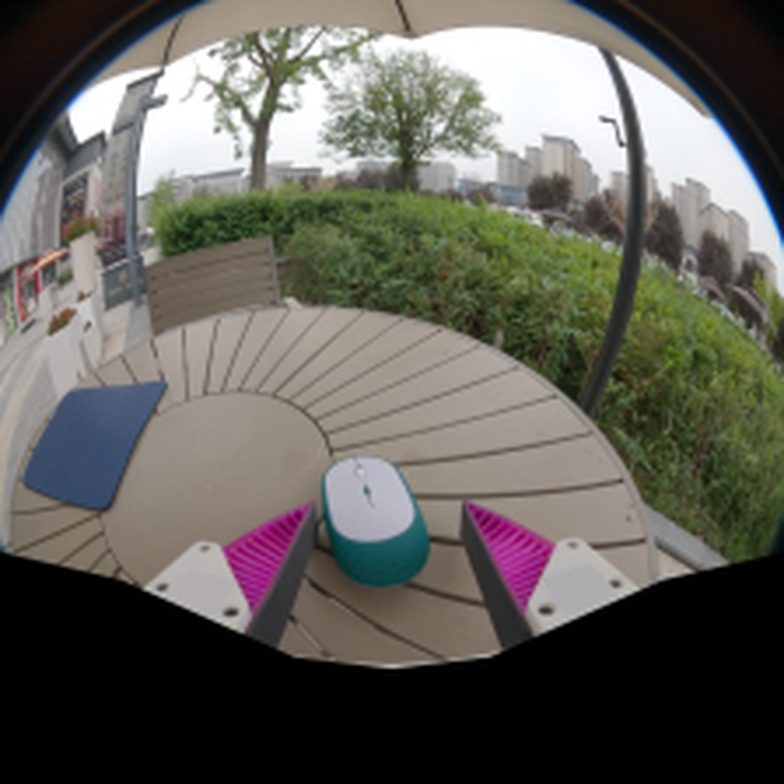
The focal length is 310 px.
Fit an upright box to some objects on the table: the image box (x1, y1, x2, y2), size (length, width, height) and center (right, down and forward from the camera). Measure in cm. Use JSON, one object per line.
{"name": "teal computer mouse", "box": [322, 455, 430, 588], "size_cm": [9.4, 5.6, 3.0], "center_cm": [-1.3, 8.0, 18.3]}

